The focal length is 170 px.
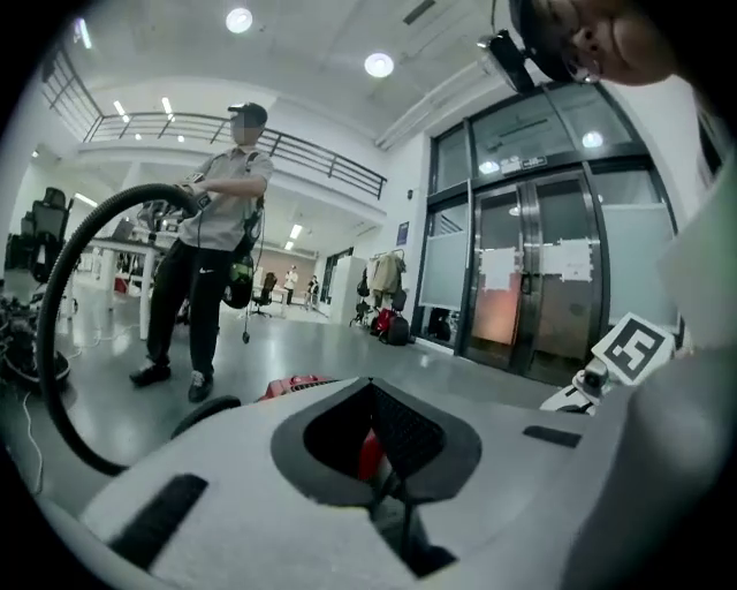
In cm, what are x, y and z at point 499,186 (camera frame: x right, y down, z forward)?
(193.4, -160.1, 196.5)

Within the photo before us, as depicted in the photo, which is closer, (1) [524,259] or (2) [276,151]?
(1) [524,259]

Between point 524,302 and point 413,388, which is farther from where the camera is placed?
point 524,302

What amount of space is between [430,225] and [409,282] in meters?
1.39

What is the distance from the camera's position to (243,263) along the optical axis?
0.92m

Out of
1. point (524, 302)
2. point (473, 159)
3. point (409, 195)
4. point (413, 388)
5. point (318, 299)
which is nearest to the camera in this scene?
point (413, 388)

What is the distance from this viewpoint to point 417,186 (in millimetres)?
3084

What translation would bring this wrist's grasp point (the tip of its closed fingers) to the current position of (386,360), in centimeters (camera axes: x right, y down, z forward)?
(18.8, 68.8, 174.8)

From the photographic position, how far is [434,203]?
9.851 feet

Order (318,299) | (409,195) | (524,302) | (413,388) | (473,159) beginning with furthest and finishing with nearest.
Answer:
(318,299), (409,195), (473,159), (524,302), (413,388)

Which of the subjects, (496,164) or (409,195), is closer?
(496,164)

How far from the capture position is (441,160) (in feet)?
10.13

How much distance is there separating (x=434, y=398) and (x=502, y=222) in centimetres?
238.0

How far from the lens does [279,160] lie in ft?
8.38

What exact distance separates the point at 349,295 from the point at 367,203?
2.16m

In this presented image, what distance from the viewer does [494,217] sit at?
81.10 inches

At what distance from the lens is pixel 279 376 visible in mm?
1054

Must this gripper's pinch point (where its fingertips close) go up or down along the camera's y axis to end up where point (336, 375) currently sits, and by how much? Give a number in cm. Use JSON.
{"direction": "down", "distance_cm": 58.3}

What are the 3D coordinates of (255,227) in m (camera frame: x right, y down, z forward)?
(-0.672, -0.393, 0.883)

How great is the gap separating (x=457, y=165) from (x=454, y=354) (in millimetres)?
3476

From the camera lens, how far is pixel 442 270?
9.297 ft

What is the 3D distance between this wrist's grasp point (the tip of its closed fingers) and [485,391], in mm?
1690

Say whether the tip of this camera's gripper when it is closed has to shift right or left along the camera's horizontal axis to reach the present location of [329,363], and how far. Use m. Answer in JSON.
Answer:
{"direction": "left", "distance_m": 0.360}

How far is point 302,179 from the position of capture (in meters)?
2.85

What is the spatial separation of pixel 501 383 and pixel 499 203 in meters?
2.36

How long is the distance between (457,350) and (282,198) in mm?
4382

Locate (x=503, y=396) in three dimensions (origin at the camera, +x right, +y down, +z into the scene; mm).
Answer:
(1118, 857, 1094)
